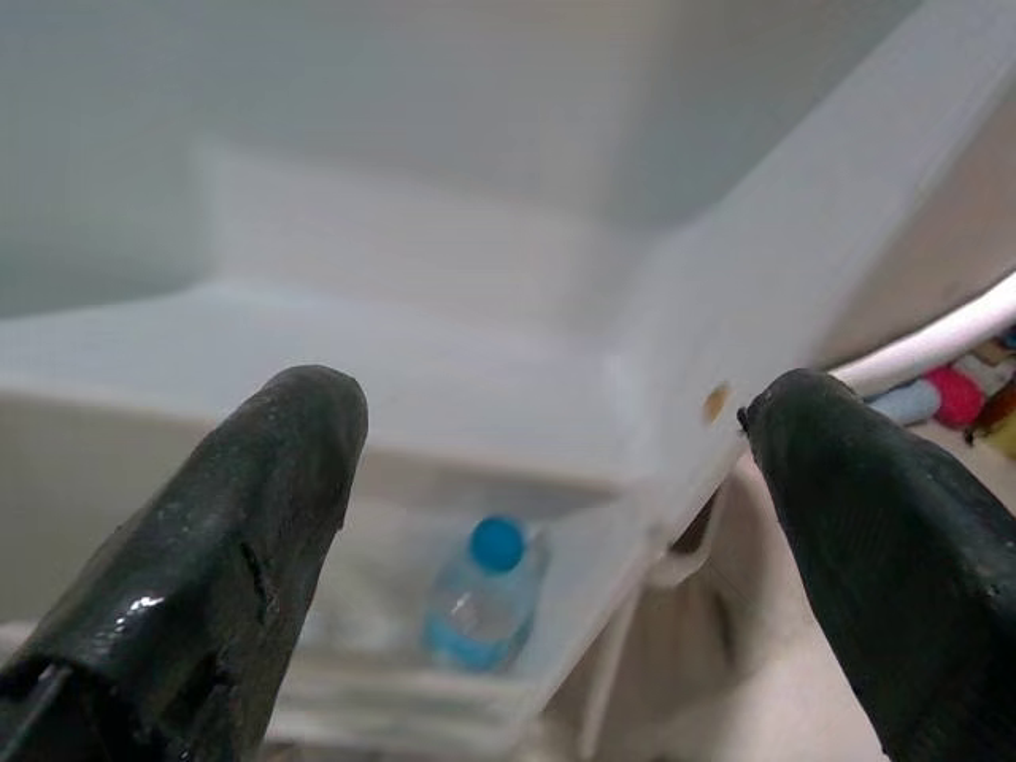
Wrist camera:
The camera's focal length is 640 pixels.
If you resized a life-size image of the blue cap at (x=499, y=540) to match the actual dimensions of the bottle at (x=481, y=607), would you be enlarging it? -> yes
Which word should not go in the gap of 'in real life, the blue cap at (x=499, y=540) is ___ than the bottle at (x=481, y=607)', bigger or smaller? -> bigger
